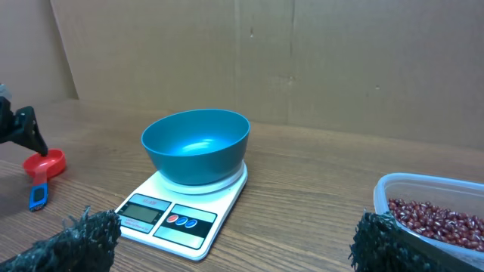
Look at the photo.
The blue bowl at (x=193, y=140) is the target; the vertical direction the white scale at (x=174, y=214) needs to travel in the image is up.
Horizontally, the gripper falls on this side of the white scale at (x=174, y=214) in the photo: right
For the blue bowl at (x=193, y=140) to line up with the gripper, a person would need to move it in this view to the right.
